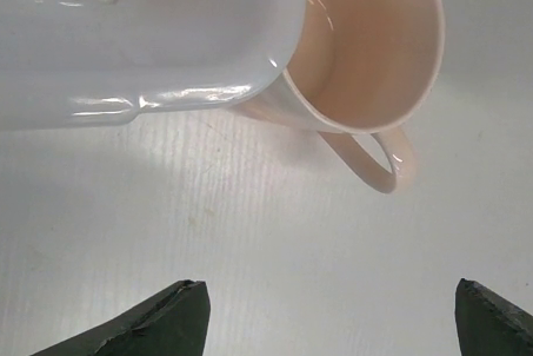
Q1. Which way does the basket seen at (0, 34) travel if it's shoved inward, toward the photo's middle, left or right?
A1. right

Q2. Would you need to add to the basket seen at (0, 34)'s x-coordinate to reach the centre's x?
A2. yes

